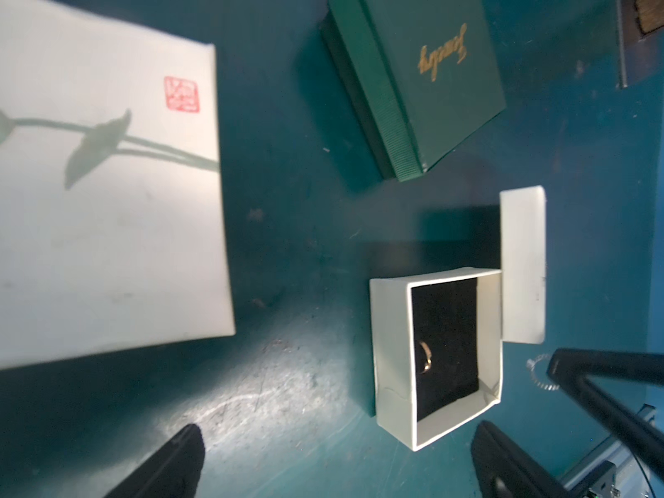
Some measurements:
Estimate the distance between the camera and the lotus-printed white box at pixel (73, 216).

76 mm

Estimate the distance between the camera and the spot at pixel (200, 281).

89 mm

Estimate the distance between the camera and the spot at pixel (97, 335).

77 mm

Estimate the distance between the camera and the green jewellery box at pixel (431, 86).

138 mm

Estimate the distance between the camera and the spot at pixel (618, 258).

355 mm

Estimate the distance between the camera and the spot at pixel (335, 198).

153 mm

